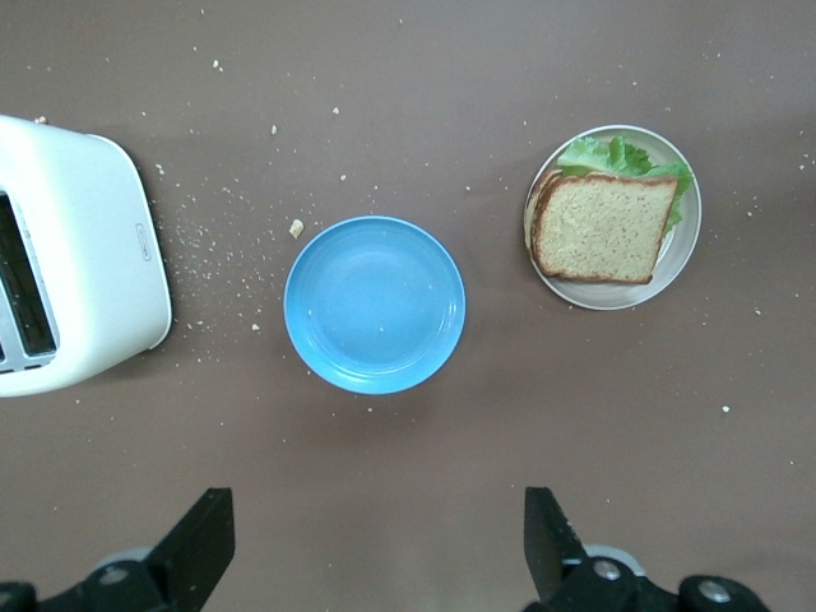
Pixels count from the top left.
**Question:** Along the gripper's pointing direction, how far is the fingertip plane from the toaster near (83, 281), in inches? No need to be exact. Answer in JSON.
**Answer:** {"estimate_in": 9}

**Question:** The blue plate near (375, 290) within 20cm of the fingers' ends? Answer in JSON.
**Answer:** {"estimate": false}

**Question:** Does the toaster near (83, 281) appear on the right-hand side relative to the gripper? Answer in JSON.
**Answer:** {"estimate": false}

